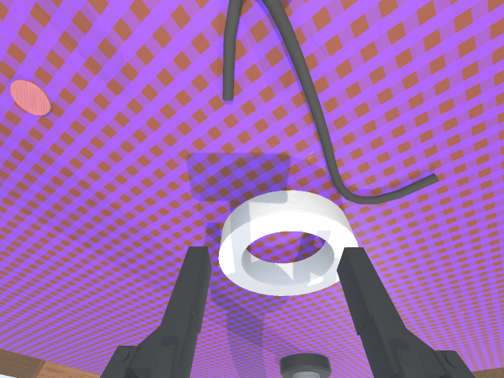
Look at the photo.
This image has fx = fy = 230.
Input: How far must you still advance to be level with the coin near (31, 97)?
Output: 0.05 m
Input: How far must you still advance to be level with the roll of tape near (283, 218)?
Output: 0.04 m
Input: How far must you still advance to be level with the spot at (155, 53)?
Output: 0.06 m
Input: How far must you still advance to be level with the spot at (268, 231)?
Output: 0.04 m
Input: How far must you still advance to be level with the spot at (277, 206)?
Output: 0.04 m
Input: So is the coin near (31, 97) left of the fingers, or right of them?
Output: Left
